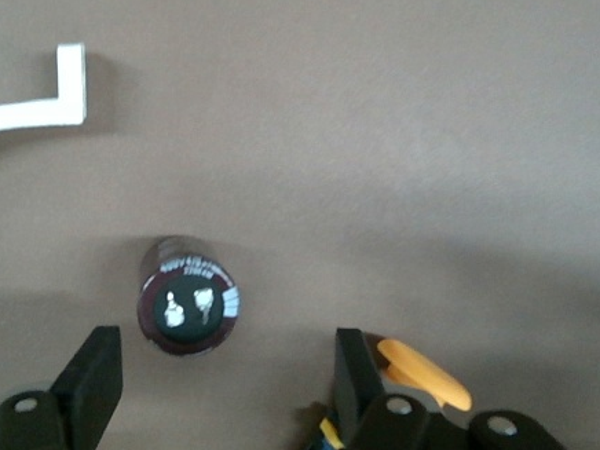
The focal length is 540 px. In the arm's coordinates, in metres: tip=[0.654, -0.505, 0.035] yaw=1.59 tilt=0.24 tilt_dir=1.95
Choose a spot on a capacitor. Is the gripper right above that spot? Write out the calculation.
Capacitor: at (190, 300)
Going straight down, the gripper lands at: (210, 334)
Error right in the image ≈ -0.012 m
Error up in the image ≈ 0.025 m
Image right, in the arm's axes = (cos(yaw), sin(yaw)) = (cos(1.59), sin(1.59)) = (-0.019, 1.000)
Image up, in the arm's axes = (-sin(yaw), cos(yaw)) = (-1.000, -0.019)
Move = error right · image right + error up · image up = -0.012 · (-0.019, 1.000) + 0.025 · (-1.000, -0.019) = (-0.025, -0.012) m
Target = tip + move = (0.654, -0.505) + (-0.025, -0.012) = (0.629, -0.517) m
Length of the move = √((-0.025)² + (-0.012)²) = 0.028 m
Lined up (within 0.02 m)? 0.028 ≥ 0.02, so no
